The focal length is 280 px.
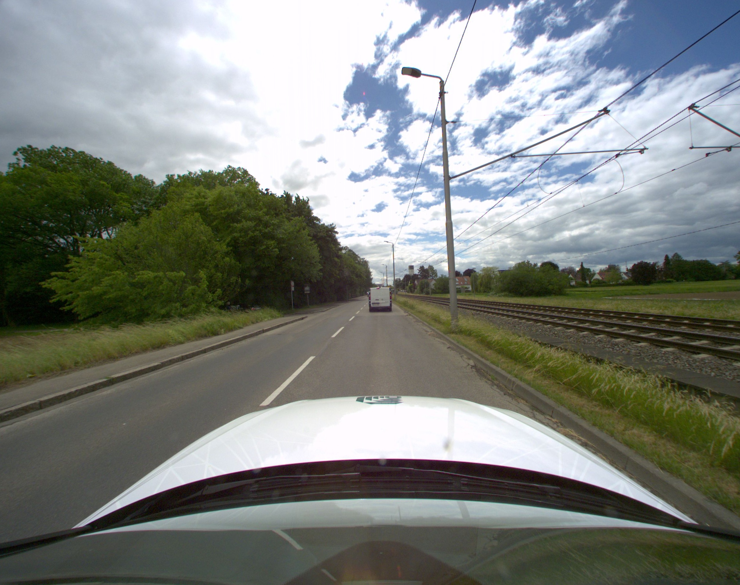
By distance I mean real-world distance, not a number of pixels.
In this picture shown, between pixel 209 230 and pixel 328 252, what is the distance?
60.8ft

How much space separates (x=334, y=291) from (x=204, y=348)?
44370 mm

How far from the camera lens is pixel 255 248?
23.5 meters

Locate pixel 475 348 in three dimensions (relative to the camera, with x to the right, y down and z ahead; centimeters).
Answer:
(240, 135, 662)

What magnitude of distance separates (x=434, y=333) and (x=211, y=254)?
697 inches

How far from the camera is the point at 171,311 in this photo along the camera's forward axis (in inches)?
592

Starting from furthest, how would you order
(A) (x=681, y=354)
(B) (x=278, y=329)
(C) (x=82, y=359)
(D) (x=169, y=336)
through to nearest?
(B) (x=278, y=329)
(D) (x=169, y=336)
(C) (x=82, y=359)
(A) (x=681, y=354)

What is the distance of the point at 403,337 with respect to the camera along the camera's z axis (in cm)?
949

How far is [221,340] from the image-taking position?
9.85 metres

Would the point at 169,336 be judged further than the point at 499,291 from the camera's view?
No

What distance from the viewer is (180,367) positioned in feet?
22.1

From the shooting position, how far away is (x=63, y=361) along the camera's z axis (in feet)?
21.1

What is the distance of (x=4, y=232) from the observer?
96.2 ft

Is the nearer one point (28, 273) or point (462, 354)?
point (462, 354)

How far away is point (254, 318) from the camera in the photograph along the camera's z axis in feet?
53.5

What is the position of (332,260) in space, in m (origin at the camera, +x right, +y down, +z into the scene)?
(-5.98, -4.20, 39.13)

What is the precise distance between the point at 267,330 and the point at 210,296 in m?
6.44

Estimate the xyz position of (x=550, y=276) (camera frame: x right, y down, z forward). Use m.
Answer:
(44.04, -3.48, 69.64)

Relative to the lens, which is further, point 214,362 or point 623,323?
point 623,323

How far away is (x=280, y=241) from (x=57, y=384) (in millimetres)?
21680

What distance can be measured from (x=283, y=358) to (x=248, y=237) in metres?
18.2

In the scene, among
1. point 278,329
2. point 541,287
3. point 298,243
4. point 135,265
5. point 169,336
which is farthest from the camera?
point 541,287

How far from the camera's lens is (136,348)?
824 cm
